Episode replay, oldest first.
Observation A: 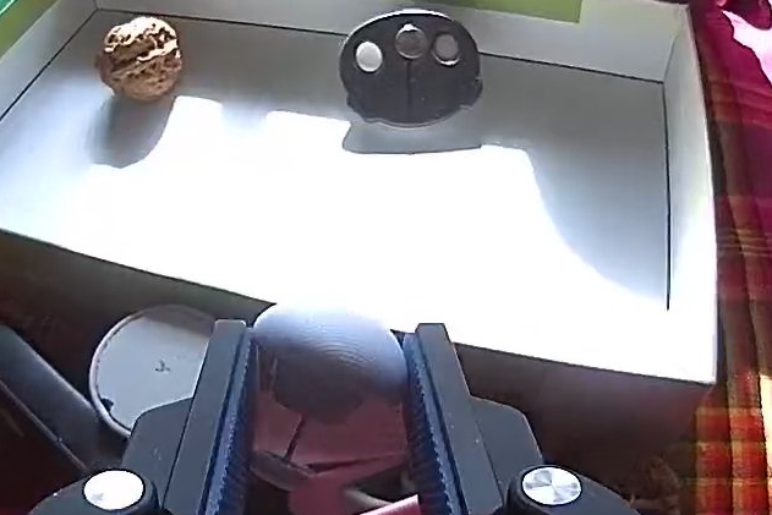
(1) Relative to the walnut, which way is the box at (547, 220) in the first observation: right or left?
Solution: right
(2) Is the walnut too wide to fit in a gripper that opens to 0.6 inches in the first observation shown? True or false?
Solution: true
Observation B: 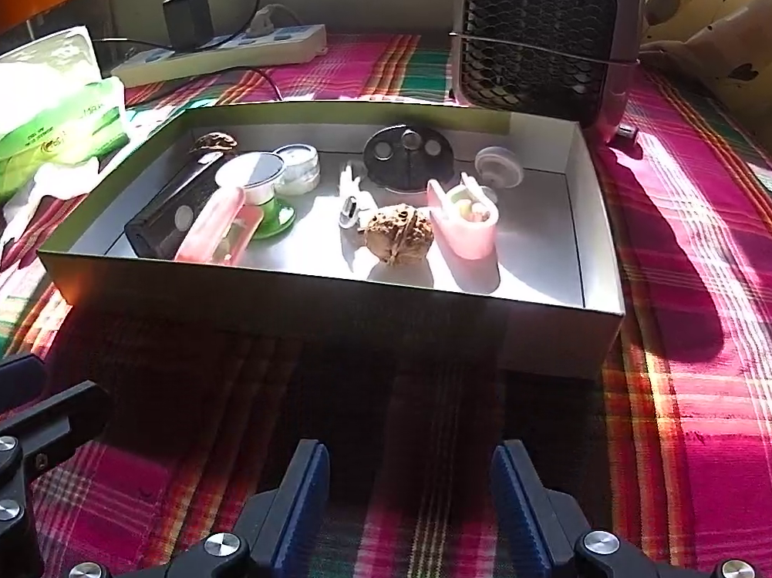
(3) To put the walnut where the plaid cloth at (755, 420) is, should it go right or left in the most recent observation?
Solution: right
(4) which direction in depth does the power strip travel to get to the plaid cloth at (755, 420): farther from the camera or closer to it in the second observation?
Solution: closer
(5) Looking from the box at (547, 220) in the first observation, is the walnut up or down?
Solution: up
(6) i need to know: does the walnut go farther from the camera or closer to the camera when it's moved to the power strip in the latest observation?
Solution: farther
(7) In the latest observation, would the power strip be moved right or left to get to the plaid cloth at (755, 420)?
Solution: right
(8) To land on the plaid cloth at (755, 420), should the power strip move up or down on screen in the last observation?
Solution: down
